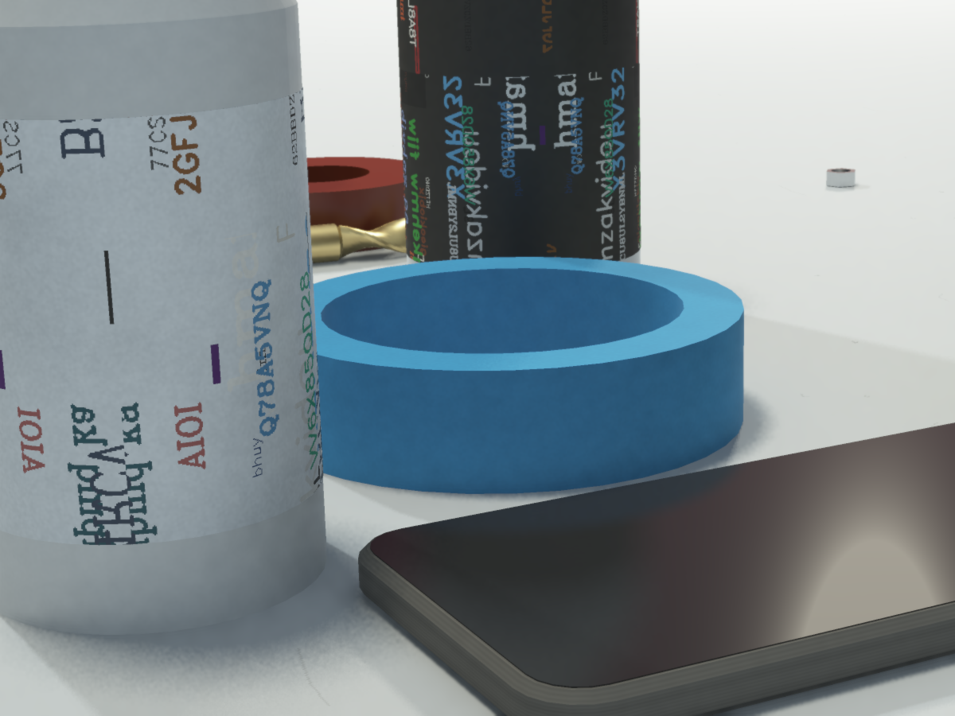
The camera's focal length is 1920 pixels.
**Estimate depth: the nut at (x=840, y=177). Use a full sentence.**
The range from the camera to the nut at (x=840, y=177) is 0.660 m.

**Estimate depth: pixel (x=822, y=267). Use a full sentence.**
The range from the camera to pixel (x=822, y=267) is 0.540 m.

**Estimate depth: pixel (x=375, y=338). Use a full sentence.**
The range from the camera to pixel (x=375, y=338) is 0.430 m.

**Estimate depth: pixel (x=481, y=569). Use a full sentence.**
The range from the camera to pixel (x=481, y=569) is 0.300 m.

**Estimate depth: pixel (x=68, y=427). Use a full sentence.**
The range from the camera to pixel (x=68, y=427) is 0.292 m.

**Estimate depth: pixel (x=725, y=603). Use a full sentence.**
The range from the camera to pixel (x=725, y=603) is 0.284 m.

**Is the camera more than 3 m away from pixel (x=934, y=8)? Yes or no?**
No.

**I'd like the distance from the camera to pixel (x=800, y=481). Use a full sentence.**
By my estimate, pixel (x=800, y=481) is 0.336 m from the camera.

